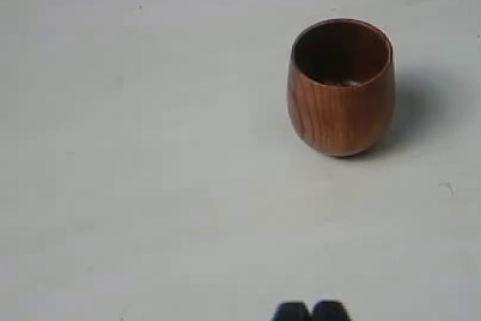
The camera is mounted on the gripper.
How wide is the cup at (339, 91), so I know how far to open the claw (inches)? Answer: 2.8
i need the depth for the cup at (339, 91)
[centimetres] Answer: 36.1
